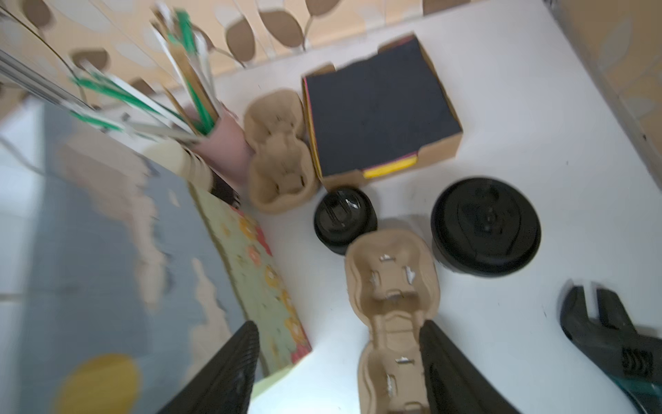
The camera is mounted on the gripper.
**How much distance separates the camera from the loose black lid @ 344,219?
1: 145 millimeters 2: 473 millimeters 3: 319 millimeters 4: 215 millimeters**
3

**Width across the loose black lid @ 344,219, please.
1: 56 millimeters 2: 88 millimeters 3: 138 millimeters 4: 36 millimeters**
2

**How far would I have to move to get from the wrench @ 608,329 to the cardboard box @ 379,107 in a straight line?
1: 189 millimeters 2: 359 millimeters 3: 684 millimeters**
2

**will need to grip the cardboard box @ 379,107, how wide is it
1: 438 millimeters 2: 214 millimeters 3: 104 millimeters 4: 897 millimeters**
2

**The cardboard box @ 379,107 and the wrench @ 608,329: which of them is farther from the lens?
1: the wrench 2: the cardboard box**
2

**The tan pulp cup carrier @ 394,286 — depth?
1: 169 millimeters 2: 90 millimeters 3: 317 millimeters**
3

